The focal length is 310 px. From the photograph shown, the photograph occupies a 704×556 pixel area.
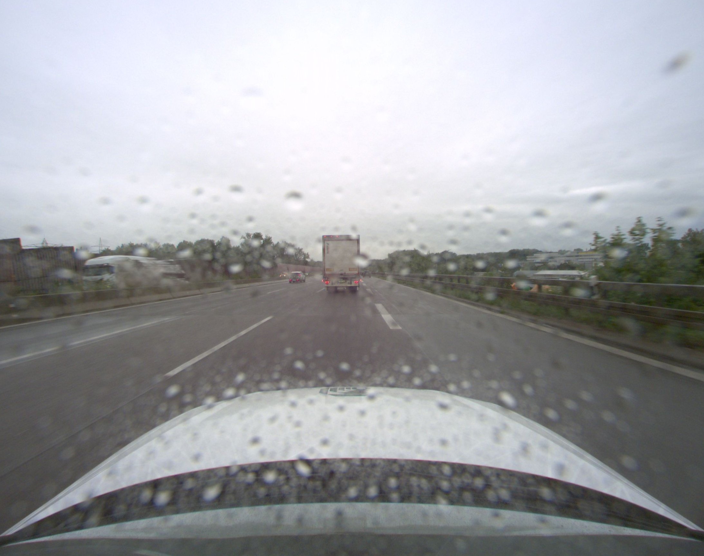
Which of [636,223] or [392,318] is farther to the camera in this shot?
[636,223]

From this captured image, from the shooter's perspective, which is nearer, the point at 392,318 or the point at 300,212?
the point at 392,318

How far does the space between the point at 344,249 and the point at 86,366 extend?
1631cm

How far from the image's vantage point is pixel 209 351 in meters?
5.95

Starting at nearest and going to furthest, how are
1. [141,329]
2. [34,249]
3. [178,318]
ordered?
[141,329], [178,318], [34,249]

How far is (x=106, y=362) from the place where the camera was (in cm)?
532

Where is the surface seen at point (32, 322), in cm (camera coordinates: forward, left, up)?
(975, 1034, -140)

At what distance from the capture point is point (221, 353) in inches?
238

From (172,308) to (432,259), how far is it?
61.9m

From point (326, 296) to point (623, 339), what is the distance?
45.6 ft

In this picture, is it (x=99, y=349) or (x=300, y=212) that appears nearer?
(x=99, y=349)

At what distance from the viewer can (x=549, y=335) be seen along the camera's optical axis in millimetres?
7339

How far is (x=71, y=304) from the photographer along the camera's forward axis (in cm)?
1190

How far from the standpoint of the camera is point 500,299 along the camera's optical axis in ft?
42.3

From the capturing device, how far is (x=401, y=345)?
20.8 ft

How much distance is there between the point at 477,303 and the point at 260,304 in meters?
9.68

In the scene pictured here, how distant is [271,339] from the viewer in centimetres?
697

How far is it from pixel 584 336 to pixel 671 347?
144cm

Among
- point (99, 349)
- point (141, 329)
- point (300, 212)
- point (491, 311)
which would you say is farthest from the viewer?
point (300, 212)

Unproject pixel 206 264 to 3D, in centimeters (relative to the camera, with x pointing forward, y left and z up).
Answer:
(6720, 3199, 304)

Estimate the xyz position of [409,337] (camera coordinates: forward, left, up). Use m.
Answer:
(7.20, -1.29, -1.32)

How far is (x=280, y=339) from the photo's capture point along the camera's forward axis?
6.92 metres

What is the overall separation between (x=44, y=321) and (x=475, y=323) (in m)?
13.6
